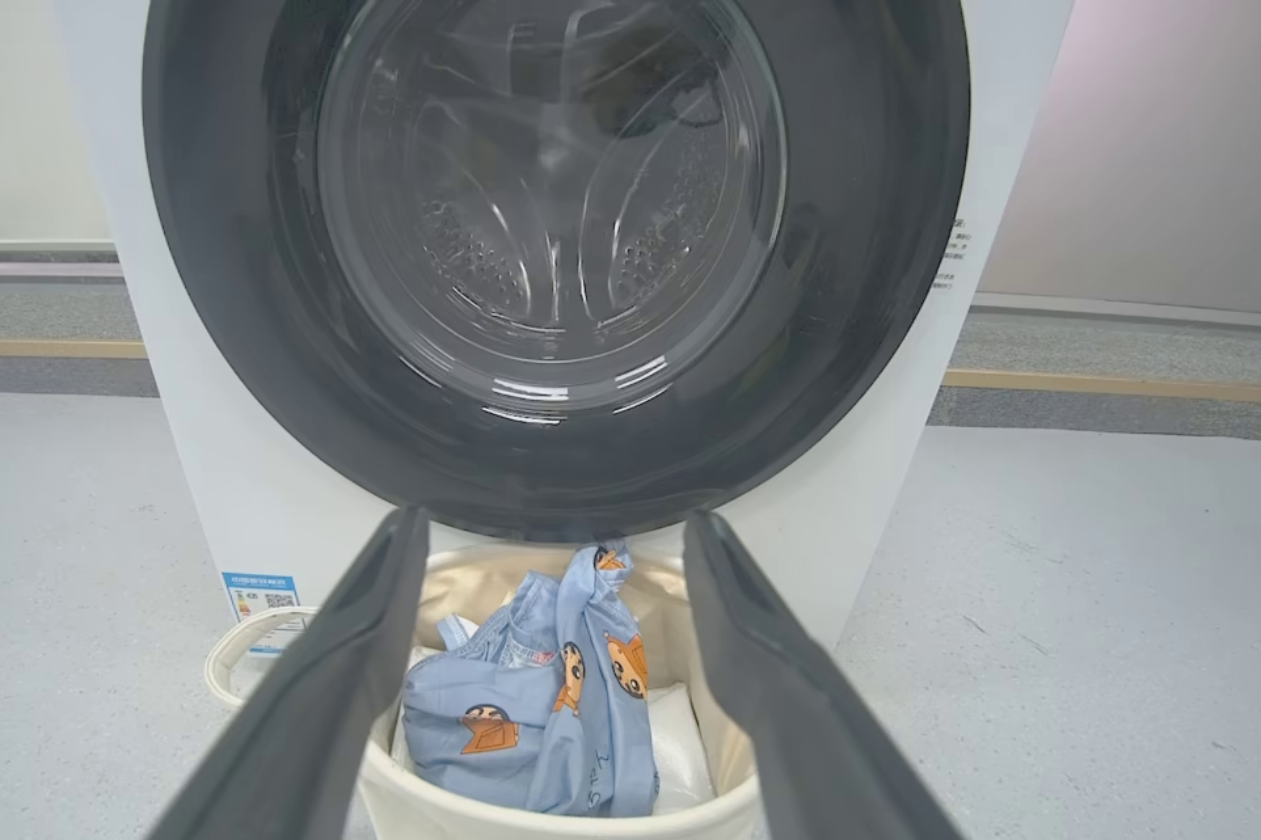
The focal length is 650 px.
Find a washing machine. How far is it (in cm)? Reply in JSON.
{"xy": [553, 244], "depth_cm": 45.6}
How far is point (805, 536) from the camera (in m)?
0.556
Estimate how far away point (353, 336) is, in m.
0.461
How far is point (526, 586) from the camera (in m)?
0.490
